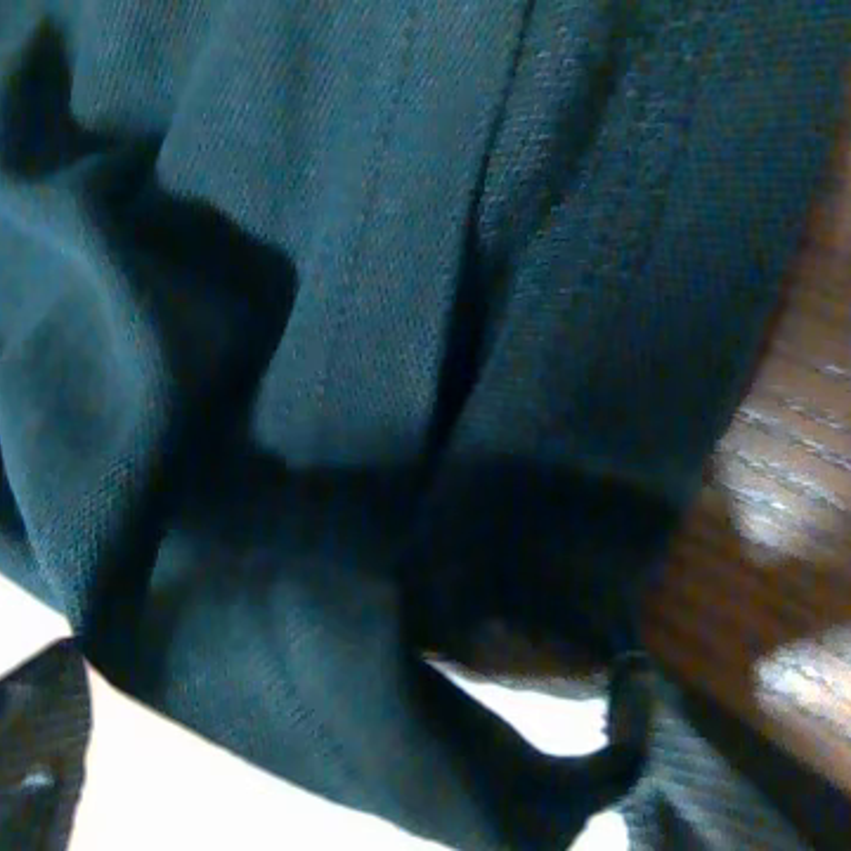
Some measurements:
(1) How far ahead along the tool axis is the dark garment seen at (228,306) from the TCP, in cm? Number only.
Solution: 3.2
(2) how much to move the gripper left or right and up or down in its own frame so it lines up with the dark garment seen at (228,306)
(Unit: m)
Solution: left 0.018 and up 0.041
